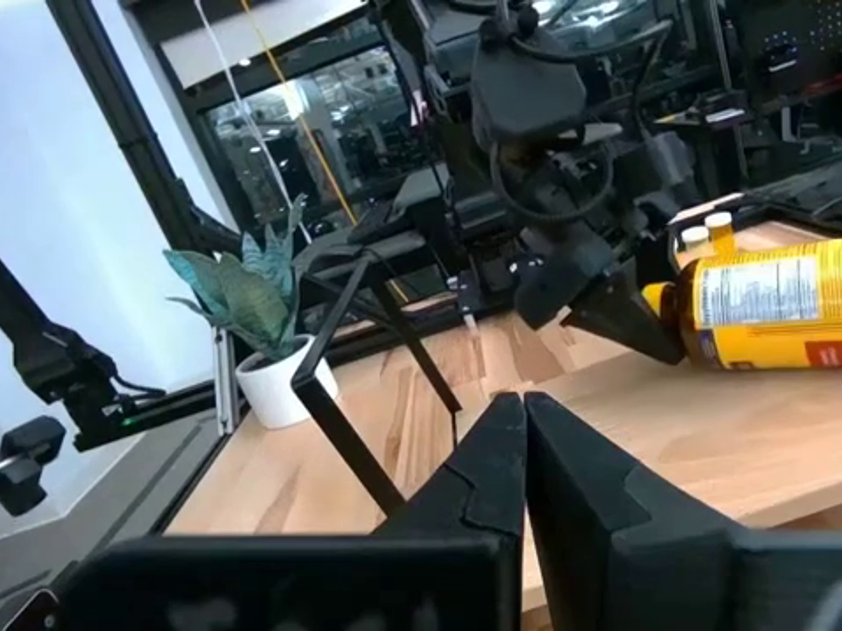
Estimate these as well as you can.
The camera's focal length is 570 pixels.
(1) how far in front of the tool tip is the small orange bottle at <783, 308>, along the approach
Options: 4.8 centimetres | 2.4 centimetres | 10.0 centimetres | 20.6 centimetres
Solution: 20.6 centimetres
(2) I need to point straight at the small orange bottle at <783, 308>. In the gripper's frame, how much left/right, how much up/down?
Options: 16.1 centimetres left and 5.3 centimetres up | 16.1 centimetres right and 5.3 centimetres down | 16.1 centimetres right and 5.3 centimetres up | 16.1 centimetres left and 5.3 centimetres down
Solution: 16.1 centimetres right and 5.3 centimetres down
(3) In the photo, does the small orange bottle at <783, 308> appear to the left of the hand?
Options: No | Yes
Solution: No
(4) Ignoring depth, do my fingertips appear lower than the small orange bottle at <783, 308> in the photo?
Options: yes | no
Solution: yes
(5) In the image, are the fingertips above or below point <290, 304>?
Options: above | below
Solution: below
